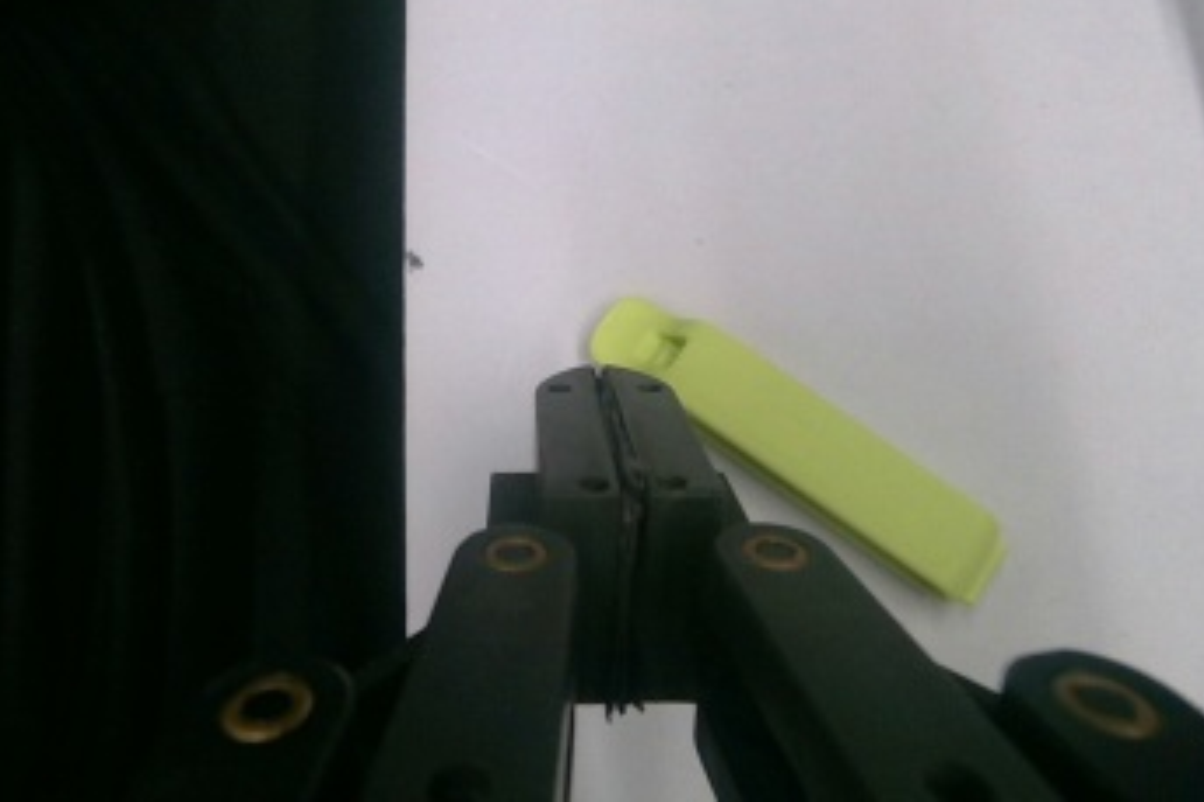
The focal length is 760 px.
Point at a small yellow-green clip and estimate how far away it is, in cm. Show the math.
Location: (792, 436)
Edges: (612, 311), (993, 574)
Apparent size = √((993 − 612)² + (574 − 311)²) = 463 px
Actual size ≈ 6.9 cm
Depth = focal length × actual size / apparent size = 760 × 6.9 / 463 = 11.3 cm
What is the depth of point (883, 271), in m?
0.124
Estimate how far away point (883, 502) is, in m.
0.113
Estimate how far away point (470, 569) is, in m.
0.068
